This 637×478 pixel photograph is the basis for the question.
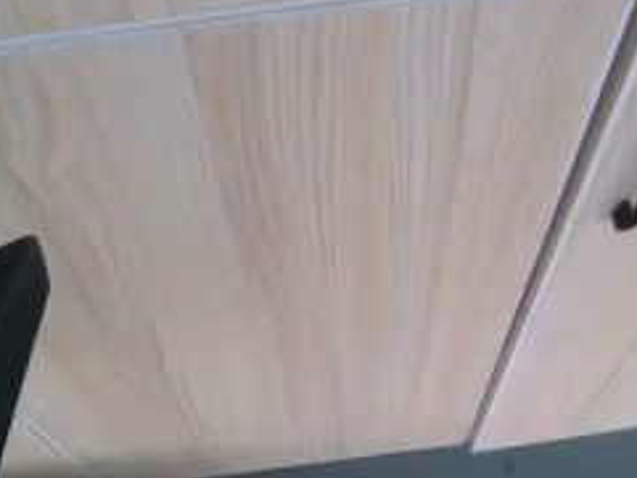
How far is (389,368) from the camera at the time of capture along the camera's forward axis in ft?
2.679

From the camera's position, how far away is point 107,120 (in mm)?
445

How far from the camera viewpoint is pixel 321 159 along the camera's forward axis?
505 mm

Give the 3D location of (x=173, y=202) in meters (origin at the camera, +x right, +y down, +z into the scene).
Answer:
(-0.087, -0.021, 0.520)

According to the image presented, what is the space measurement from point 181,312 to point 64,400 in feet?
0.649

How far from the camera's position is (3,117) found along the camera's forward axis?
16.95 inches

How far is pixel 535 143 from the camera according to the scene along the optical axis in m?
0.524

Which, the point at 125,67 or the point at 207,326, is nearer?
the point at 125,67

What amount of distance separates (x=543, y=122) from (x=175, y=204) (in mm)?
221

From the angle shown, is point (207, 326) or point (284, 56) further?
point (207, 326)

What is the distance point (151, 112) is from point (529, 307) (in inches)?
16.22

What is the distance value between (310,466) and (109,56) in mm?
775

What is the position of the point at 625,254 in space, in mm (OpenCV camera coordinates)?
(239, 13, 676)

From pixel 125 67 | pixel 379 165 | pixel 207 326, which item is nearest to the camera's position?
pixel 125 67

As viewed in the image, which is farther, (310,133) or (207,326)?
(207,326)

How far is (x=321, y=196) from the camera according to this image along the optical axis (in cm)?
54.0

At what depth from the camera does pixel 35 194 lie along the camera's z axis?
1.610 feet

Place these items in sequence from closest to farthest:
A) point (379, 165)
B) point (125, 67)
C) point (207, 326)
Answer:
point (125, 67), point (379, 165), point (207, 326)

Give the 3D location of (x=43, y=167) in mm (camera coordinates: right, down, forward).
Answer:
(-149, -38, 473)

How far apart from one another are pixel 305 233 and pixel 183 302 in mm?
120

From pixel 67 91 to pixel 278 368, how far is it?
1.346 feet

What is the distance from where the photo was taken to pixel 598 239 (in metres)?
0.645

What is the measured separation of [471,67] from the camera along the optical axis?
0.455 meters
